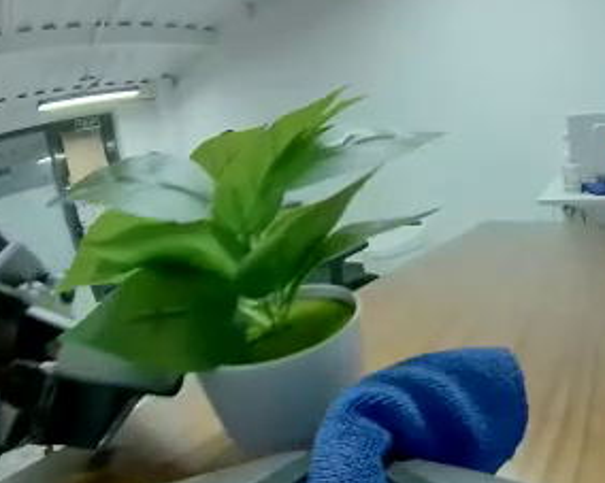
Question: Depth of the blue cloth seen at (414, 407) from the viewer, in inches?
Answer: I'd estimate 3.5 inches.

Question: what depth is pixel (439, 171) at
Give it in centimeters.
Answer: Estimated at 200.7 centimeters.

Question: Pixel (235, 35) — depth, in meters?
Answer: Maybe 3.084 meters.

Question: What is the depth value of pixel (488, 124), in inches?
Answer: 67.5 inches or so.

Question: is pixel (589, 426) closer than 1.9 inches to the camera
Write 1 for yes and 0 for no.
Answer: 0

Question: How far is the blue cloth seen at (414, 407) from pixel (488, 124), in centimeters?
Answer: roughly 208.8 centimeters

